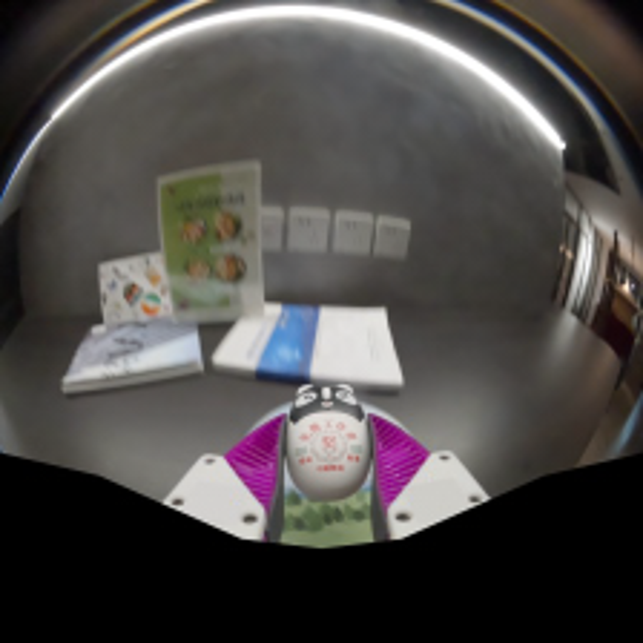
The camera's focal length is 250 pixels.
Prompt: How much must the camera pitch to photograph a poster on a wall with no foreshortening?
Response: about 27 deg

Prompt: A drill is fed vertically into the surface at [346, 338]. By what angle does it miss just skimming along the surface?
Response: about 87 deg

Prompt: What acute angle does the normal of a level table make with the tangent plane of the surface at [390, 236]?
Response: about 0 deg

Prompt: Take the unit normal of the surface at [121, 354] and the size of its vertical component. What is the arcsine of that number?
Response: about 90 deg

